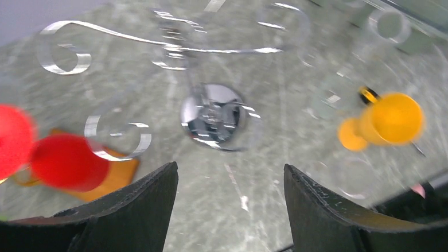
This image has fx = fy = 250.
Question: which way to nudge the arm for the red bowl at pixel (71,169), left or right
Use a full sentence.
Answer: To reach the red bowl at pixel (71,169), the hand has to go left.

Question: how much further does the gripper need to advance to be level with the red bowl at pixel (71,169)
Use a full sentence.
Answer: The axial distance from the jaws to the red bowl at pixel (71,169) is 8.7 centimeters.

